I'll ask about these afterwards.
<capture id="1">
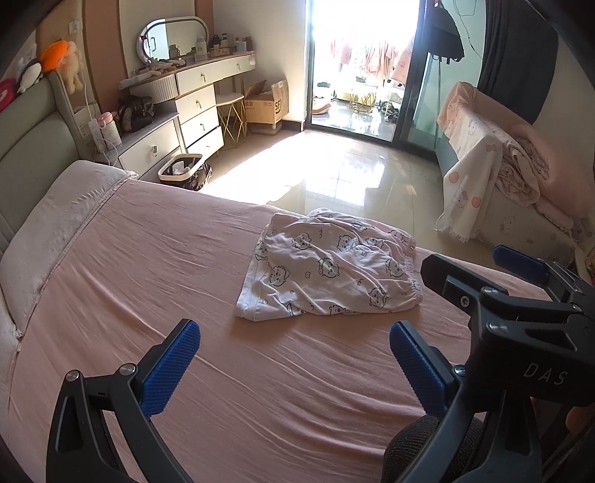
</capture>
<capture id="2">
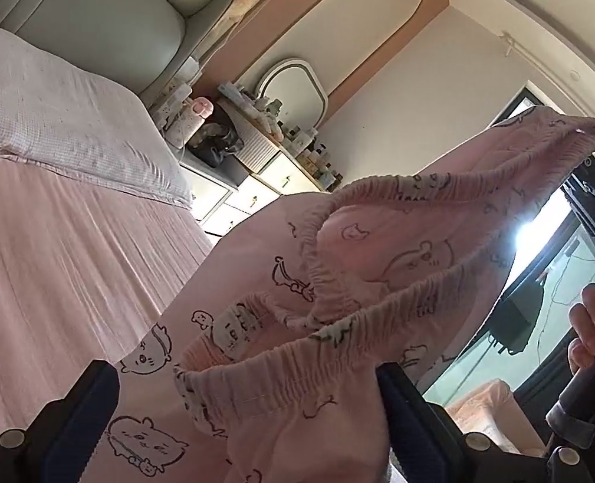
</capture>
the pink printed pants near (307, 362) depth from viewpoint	96mm
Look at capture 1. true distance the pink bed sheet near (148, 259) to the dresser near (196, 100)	1115mm
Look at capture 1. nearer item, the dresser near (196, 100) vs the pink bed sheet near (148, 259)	the pink bed sheet
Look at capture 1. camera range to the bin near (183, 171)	1016mm
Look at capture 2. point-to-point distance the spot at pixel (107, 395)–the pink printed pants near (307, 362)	58mm
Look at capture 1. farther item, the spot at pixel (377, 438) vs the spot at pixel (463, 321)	the spot at pixel (463, 321)
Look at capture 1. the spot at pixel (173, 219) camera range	517mm
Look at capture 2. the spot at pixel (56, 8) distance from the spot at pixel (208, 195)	880mm
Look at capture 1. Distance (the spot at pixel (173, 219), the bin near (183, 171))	656mm
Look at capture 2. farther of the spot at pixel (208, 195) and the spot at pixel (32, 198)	the spot at pixel (208, 195)
